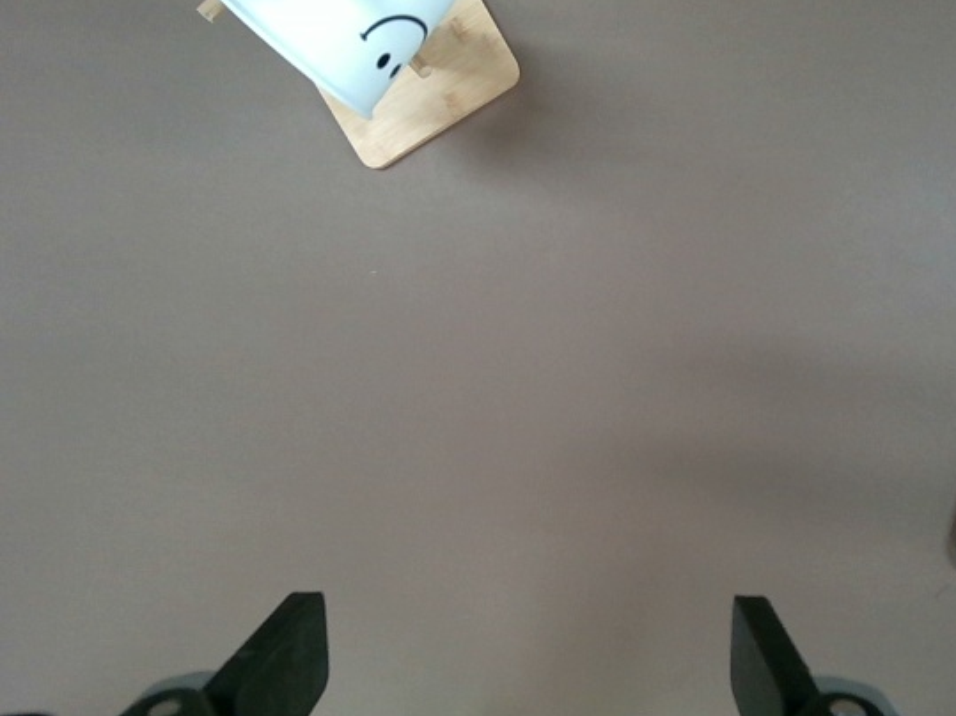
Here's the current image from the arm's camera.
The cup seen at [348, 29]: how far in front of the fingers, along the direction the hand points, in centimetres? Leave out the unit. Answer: 18.7
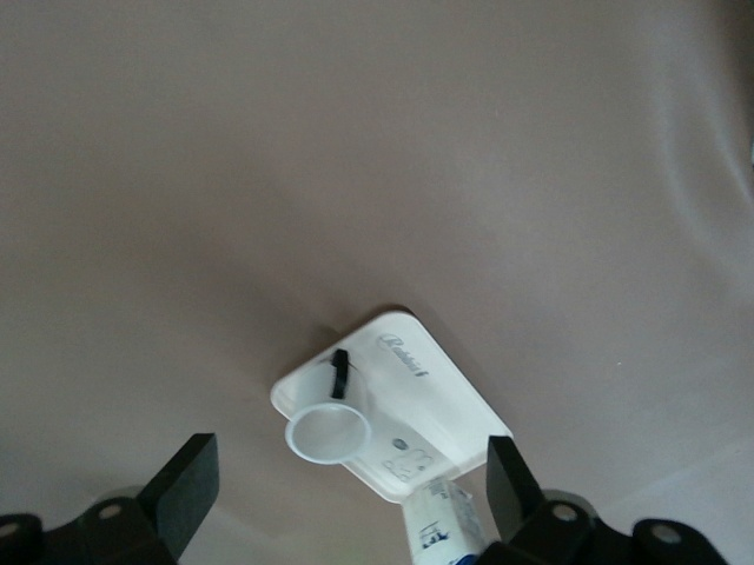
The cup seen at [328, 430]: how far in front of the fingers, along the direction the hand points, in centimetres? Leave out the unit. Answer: 38.6
